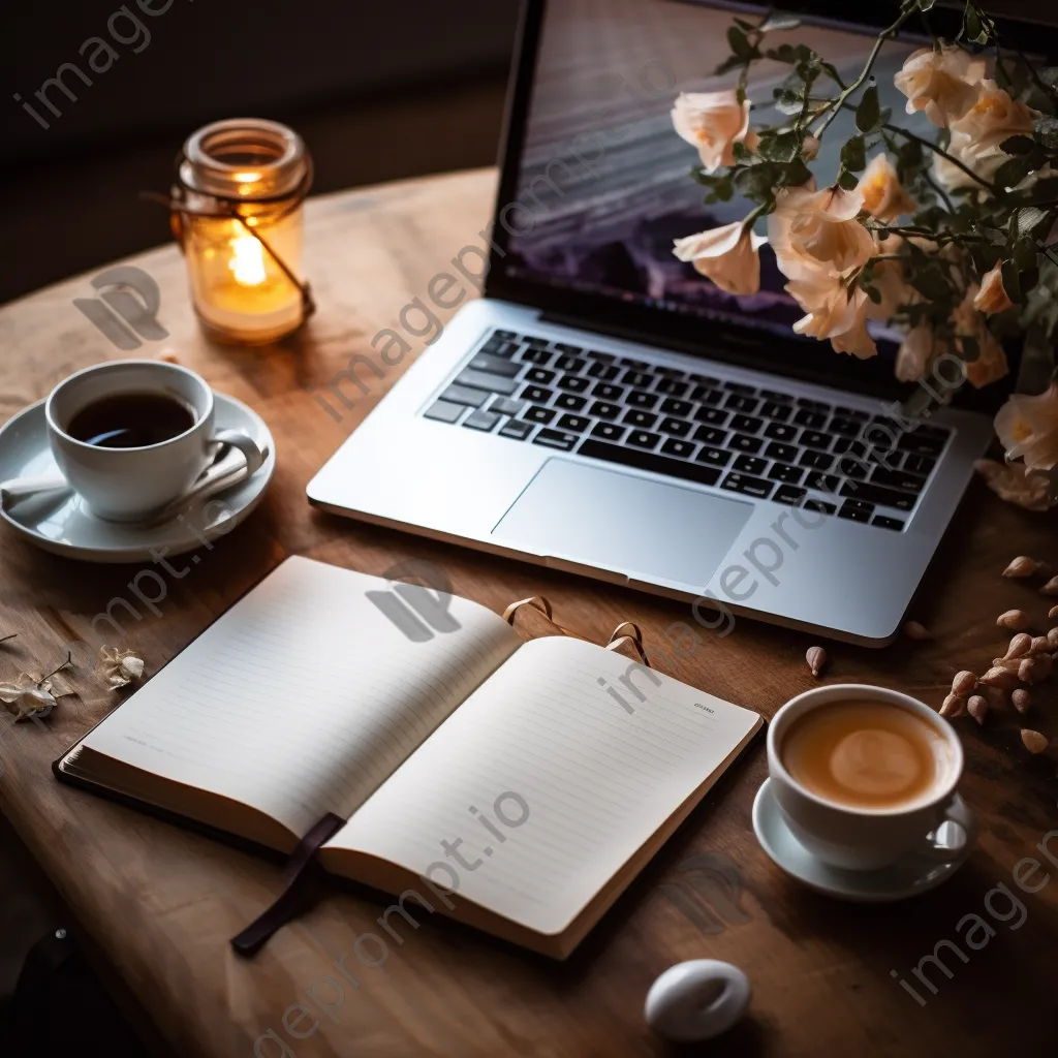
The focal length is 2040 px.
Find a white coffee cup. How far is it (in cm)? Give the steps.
Position in the image: (146, 464)
Edges: (49, 436), (258, 446)
Size in the image = √((258 − 49)² + (446 − 436)²) = 209 px
Physical size ≈ 10.3 cm
Distance from the camera = focal length × physical size ÷ size in the image = 2040 × 10.3 ÷ 209 = 100.5 cm
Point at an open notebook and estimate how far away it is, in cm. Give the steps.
Position in the image: (422, 748)
Edges: (115, 711), (702, 796)
Size in the image = √((702 − 115)² + (796 − 711)²) = 593 px
Physical size ≈ 26.1 cm
Distance from the camera = focal length × physical size ÷ size in the image = 2040 × 26.1 ÷ 593 = 89.8 cm
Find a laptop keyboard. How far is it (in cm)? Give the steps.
Position in the image: (694, 428)
Edges: (457, 377), (927, 478)
Size in the image = √((927 − 457)² + (478 − 377)²) = 481 px
Physical size ≈ 25.3 cm
Distance from the camera = focal length × physical size ÷ size in the image = 2040 × 25.3 ÷ 481 = 107.3 cm
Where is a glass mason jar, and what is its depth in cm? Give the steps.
Position in the image: (244, 227)
Edges: (239, 118), (250, 344)
Size in the image = √((250 − 239)² + (344 − 118)²) = 226 px
Physical size ≈ 12.9 cm
Distance from the camera = focal length × physical size ÷ size in the image = 2040 × 12.9 ÷ 226 = 116.4 cm
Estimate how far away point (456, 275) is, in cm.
123.1
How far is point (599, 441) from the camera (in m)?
1.071
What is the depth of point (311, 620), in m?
0.962
